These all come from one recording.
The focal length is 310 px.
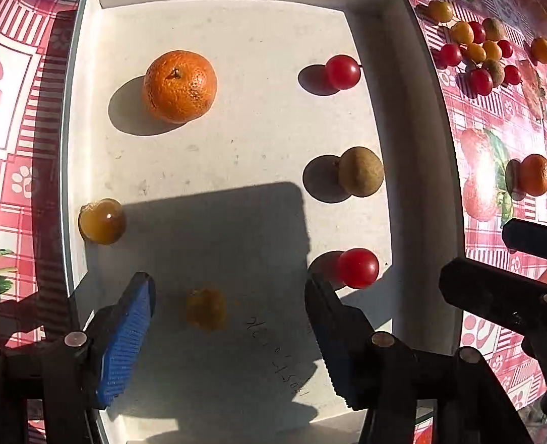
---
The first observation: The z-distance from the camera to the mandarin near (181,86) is 0.128 m.
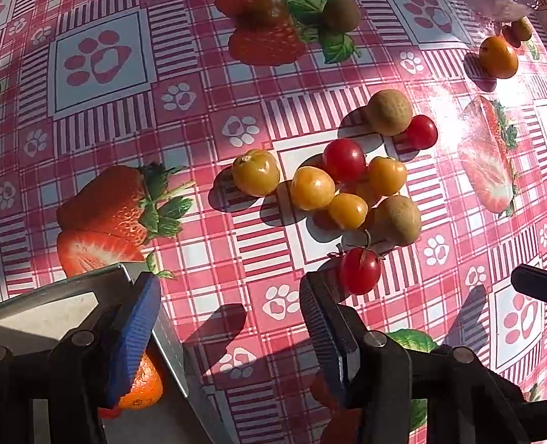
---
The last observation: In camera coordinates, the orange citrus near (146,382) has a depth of 0.119 m.
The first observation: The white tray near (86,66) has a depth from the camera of 0.133 m.
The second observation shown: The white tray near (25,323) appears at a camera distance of 0.138 m.
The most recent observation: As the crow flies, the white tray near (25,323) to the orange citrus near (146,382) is 0.095 m.
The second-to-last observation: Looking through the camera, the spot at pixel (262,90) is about 0.167 m away.
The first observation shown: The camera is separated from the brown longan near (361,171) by 0.155 m.
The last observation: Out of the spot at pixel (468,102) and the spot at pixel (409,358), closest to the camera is the spot at pixel (409,358).
